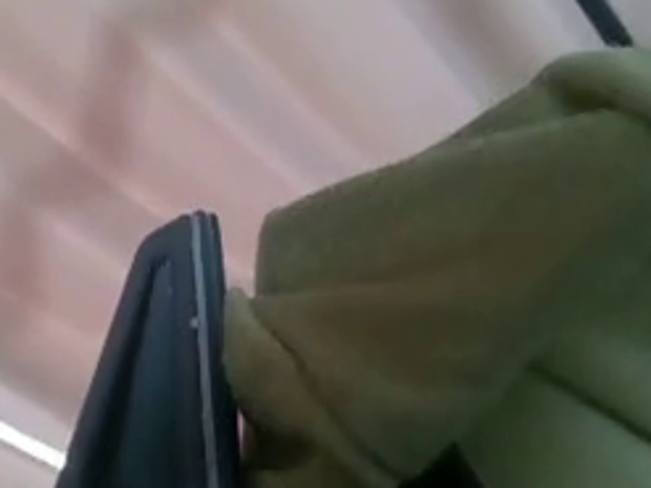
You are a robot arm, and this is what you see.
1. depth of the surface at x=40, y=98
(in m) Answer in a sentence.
The depth of the surface at x=40, y=98 is 0.763 meters.
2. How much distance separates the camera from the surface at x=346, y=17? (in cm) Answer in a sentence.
In camera coordinates, the surface at x=346, y=17 has a depth of 97.7 centimeters.
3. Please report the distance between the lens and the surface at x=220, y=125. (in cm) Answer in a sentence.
In camera coordinates, the surface at x=220, y=125 has a depth of 87.6 centimeters.
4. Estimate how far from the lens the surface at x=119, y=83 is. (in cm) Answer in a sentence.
In camera coordinates, the surface at x=119, y=83 has a depth of 80.7 centimeters.
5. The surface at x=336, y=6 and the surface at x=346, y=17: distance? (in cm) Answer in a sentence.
Going straight from the surface at x=336, y=6 to the surface at x=346, y=17 covers 1.9 centimeters.
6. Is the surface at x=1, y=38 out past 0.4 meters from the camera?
Yes.
